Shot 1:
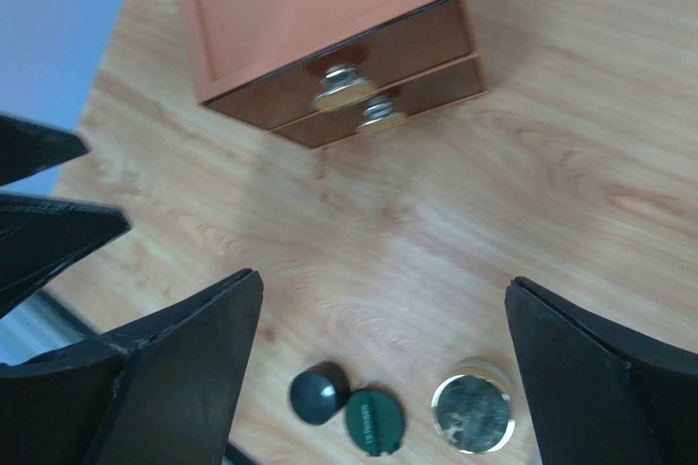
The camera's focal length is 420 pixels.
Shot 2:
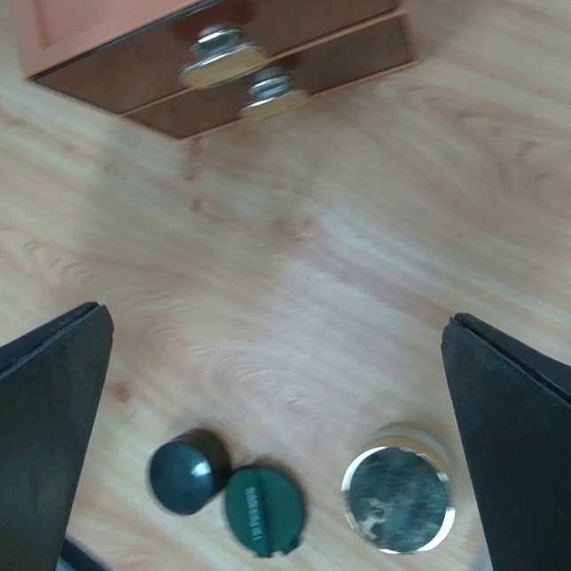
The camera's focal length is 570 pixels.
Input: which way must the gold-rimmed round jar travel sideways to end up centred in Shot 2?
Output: Left
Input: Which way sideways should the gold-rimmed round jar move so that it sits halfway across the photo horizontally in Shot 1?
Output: Left
